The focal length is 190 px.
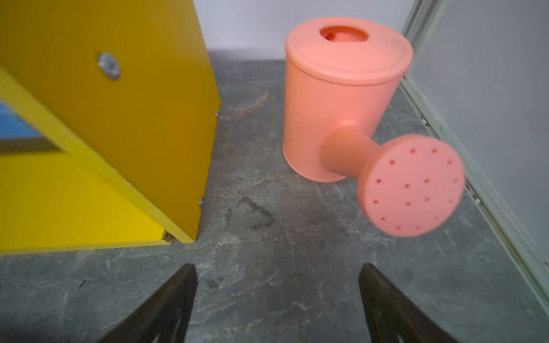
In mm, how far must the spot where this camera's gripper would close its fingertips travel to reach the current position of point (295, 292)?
78

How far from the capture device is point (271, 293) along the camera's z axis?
156 mm

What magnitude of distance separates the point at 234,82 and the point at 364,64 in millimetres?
251

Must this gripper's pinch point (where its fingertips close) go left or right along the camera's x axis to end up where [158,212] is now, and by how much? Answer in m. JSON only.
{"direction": "left", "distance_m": 0.077}

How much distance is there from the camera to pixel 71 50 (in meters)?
0.07

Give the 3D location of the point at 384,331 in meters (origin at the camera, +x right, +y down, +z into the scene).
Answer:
(0.044, 0.063, 0.078)

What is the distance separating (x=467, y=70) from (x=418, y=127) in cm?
12.7

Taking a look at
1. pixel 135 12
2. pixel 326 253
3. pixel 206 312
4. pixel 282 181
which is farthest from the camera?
pixel 282 181

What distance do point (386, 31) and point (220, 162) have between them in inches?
7.82

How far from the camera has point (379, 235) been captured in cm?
18.0

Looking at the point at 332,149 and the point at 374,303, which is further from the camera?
the point at 332,149

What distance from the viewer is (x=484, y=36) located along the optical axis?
26.5 centimetres

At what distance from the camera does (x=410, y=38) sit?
1.232ft

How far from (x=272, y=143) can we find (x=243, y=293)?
156mm

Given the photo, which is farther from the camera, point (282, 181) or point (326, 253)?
point (282, 181)

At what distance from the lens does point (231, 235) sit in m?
0.18

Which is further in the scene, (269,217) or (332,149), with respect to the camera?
(269,217)

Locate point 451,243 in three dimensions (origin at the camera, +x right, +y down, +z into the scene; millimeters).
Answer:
(160, 67, 177)

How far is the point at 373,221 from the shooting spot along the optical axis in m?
0.08

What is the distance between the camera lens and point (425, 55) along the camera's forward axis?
36.3 cm

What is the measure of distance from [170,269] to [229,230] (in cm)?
5.6

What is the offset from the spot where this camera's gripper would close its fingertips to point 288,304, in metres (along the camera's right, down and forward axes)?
(0.010, 0.052, 0.057)

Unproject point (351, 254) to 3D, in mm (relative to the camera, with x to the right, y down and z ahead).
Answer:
(66, 74, 171)

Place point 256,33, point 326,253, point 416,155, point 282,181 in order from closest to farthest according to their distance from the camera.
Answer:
point 416,155 → point 326,253 → point 282,181 → point 256,33

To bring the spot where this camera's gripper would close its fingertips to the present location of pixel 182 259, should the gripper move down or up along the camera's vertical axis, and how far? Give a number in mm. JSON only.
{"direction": "down", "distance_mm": 28}

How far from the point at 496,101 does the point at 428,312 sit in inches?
10.80

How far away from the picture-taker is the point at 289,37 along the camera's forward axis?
0.494 feet
